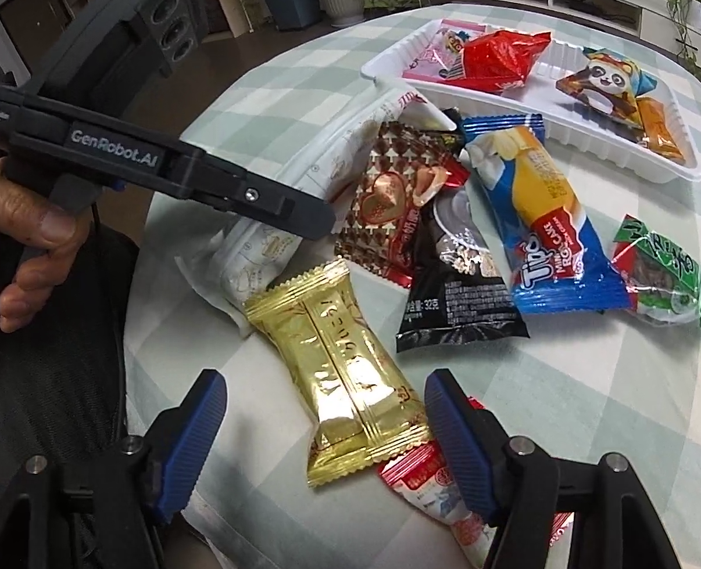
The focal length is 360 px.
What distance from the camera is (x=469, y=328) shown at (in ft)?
0.431

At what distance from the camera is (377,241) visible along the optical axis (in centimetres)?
16.1

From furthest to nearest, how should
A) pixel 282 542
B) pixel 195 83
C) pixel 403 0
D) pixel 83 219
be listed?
pixel 195 83 > pixel 403 0 > pixel 83 219 > pixel 282 542

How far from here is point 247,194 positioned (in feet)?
0.438

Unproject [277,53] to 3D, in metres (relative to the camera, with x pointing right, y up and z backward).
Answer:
(-0.418, 1.412, -1.805)

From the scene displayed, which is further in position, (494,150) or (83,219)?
(494,150)

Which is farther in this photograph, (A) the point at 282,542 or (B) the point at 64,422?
(B) the point at 64,422

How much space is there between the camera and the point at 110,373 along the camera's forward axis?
0.582 feet

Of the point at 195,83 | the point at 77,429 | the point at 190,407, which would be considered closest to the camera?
the point at 190,407

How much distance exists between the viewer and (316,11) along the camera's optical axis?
1936 millimetres

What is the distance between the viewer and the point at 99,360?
0.176 meters

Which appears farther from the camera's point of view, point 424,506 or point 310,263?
point 310,263

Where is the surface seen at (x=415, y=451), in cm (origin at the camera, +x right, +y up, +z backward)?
(2.4, -5.9, -11.5)

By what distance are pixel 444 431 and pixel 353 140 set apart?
0.426 ft

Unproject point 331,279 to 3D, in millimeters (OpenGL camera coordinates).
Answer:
(-9, 2, -159)

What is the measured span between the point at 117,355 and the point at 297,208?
0.484 ft

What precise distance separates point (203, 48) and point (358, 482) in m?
3.391

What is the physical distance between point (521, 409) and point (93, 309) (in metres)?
0.244

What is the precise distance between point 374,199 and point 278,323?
70 mm

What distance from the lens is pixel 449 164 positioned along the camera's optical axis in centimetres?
14.5

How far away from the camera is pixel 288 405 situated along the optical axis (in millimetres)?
144

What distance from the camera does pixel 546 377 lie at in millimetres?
131

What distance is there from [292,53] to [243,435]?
0.469m
